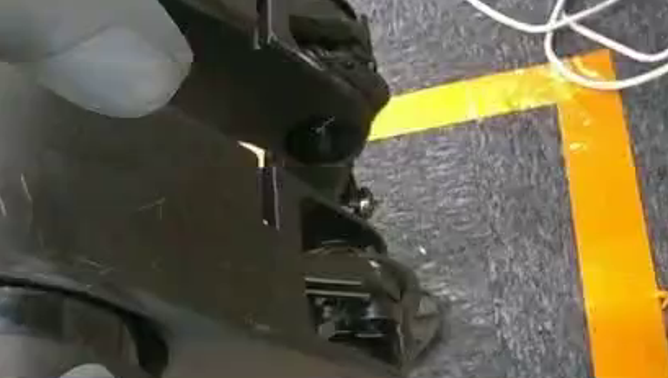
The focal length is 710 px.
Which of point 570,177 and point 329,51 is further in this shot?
point 570,177

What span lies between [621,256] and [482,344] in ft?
0.496

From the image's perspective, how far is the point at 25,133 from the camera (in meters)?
0.224

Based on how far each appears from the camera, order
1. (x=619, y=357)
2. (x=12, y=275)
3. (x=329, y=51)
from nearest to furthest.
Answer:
(x=12, y=275) → (x=329, y=51) → (x=619, y=357)

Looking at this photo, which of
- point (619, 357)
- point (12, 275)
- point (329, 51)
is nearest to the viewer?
point (12, 275)

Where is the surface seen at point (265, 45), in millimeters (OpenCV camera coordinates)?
(-36, -73, 362)

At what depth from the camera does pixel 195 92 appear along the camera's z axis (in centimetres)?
37.7

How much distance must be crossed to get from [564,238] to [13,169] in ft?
2.047

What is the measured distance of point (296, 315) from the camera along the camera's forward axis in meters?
0.285

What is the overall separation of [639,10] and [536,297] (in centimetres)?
35.5

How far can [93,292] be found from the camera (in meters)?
0.218

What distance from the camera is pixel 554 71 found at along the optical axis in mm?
850

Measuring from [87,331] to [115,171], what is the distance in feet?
0.191

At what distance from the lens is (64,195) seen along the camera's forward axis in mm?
223

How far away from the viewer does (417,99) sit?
886 mm

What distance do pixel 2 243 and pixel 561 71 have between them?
2.443ft

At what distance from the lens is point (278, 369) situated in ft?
0.943

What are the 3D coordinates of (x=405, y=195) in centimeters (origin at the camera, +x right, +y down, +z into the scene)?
(7.6, 0.8, 82.2)

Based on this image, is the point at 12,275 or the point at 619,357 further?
the point at 619,357

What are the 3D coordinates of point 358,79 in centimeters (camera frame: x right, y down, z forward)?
(1.2, -6.2, 41.6)

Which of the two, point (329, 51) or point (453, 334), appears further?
point (453, 334)

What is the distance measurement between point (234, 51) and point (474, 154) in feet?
1.660

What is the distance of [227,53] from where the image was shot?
0.360m
